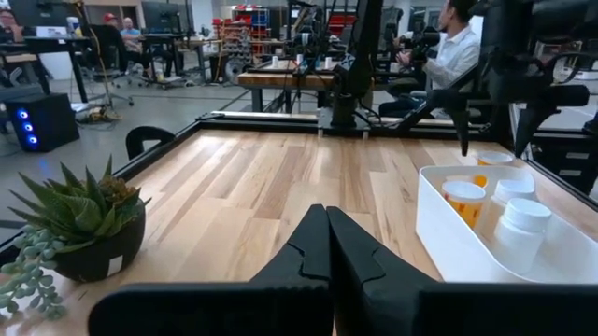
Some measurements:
[request] Vector, fingertips to the bottle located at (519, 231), camera axes x right, y down, z forward, millimetres.
[reply] (208, 43, 189)
[request] Measured from the gripper fingertips, where does the plant sit? Use millimetres and the camera axes x right, y down, z forward, and give x, y, z.
[reply] (-195, 15, 149)
